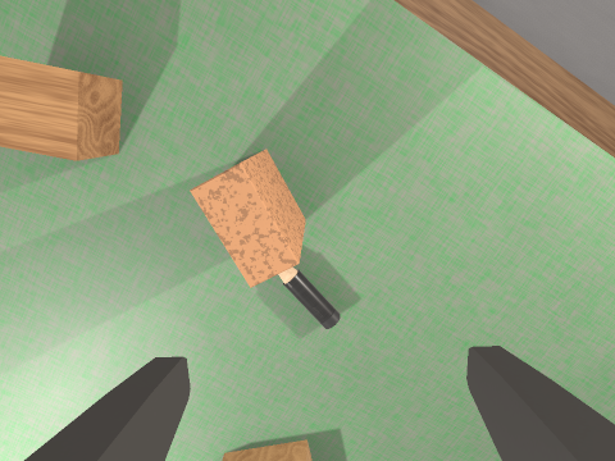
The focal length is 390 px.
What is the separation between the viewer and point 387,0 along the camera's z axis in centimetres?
26.5

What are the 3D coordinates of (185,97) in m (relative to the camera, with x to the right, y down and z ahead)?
(-0.088, -0.095, 0.288)

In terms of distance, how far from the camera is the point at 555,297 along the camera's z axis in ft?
1.050

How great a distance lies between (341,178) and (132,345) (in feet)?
0.747

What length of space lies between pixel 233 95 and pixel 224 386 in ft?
0.806

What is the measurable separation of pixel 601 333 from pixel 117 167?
1.380 feet

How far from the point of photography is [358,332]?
33.4cm

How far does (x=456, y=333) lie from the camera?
13.06 inches

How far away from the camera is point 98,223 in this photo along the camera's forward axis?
31.6cm

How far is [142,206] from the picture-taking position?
31.1 centimetres

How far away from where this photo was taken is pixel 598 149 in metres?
0.286

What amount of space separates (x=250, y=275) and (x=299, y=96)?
14.1cm

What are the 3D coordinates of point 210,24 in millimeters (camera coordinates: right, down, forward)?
(-66, -142, 274)

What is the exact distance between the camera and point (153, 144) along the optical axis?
29.8 cm
